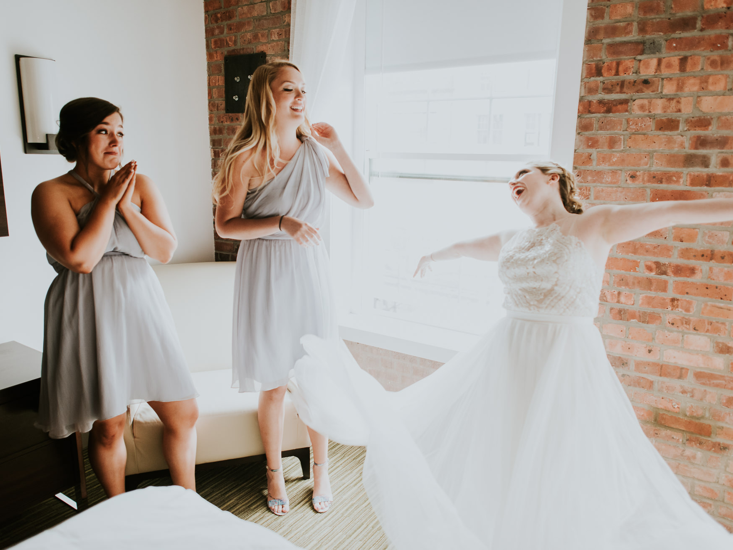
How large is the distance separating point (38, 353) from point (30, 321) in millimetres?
424

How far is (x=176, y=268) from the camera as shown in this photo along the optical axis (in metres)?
3.20

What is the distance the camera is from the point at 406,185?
3.07 metres

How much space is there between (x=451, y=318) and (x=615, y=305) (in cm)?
100

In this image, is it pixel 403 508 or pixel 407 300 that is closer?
pixel 403 508

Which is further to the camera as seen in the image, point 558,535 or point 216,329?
point 216,329

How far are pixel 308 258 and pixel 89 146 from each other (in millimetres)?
935

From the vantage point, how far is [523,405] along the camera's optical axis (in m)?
1.72

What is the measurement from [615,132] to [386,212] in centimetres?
141

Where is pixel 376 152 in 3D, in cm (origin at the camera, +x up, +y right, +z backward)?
(76, 6, -314)

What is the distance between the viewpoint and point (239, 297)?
2.21m

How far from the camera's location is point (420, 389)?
191 centimetres

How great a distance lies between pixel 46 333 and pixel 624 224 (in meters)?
2.11

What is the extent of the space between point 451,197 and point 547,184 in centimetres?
102

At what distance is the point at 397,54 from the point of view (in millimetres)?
2895

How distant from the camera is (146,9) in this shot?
3092mm

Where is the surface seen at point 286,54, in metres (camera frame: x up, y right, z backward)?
(1.35, -0.49, -3.12)

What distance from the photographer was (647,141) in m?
2.08

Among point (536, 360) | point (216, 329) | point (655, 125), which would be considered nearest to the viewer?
point (536, 360)

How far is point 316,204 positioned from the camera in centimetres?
222

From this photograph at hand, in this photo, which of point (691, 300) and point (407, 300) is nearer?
point (691, 300)

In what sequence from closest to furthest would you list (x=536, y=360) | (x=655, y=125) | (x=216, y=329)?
(x=536, y=360) < (x=655, y=125) < (x=216, y=329)

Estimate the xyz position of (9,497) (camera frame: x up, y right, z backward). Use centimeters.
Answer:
(-92, -147, -208)
